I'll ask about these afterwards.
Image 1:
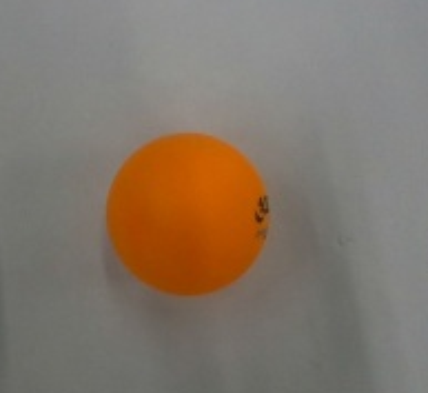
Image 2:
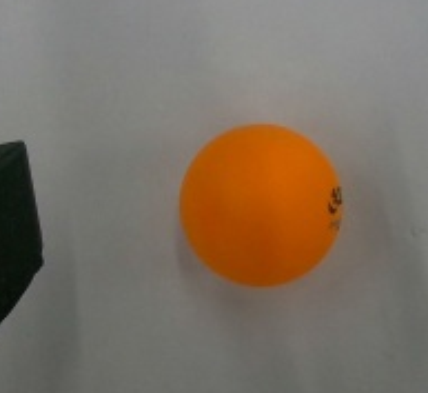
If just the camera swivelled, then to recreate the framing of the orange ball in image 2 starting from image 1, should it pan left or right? Left.
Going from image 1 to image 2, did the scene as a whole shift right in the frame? Yes.
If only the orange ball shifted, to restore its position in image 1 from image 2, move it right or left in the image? Left.
